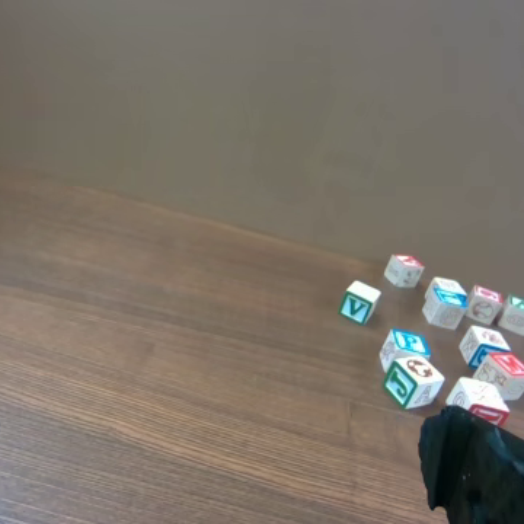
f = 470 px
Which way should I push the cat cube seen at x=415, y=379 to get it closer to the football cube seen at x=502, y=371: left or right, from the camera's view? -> Right.
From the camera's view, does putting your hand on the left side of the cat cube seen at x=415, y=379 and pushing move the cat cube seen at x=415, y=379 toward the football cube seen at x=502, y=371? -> Yes.
